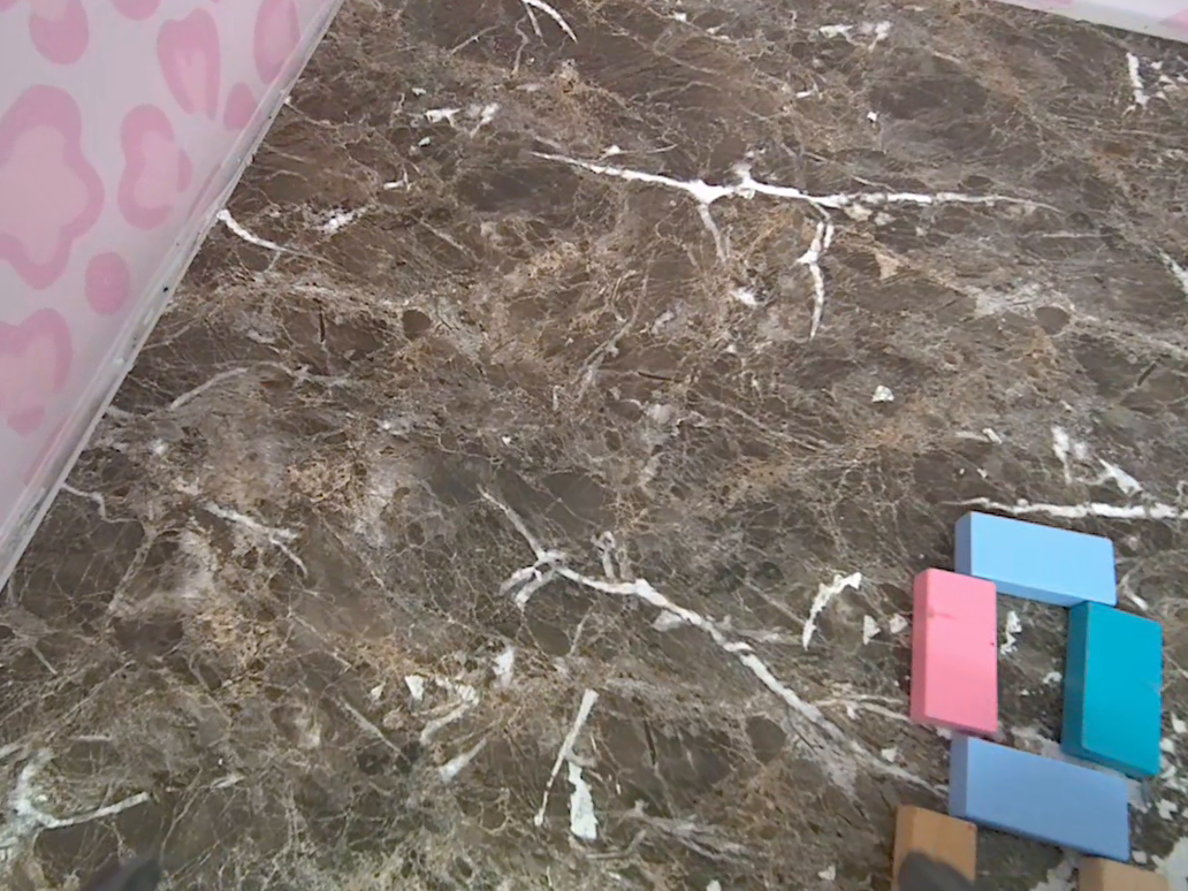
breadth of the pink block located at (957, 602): 35 millimeters
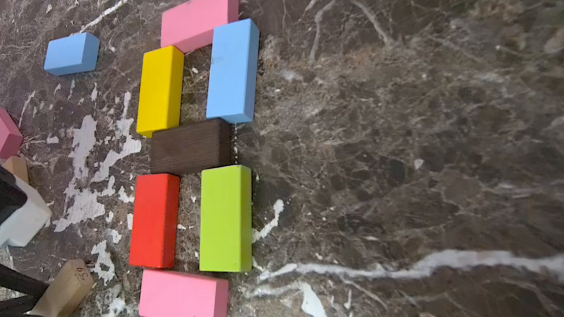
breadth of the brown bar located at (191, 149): 32 millimeters
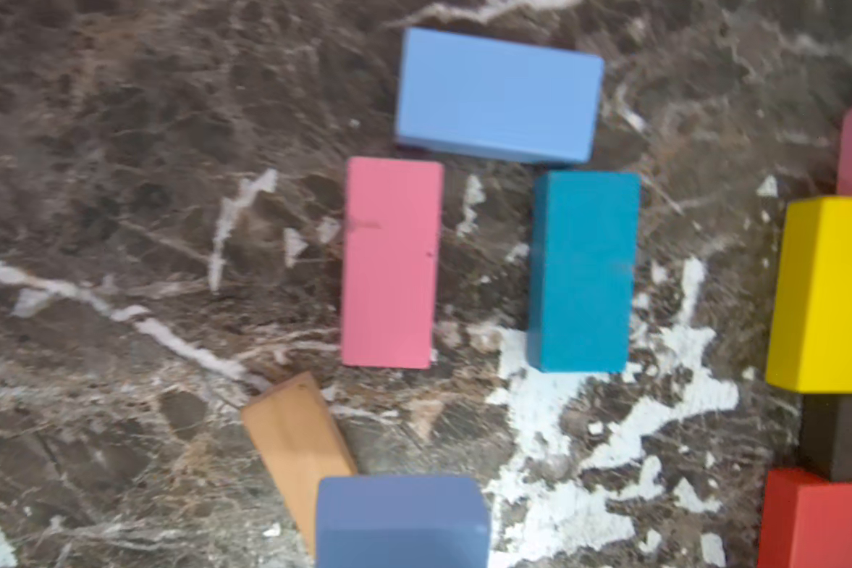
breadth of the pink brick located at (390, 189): 29 millimeters
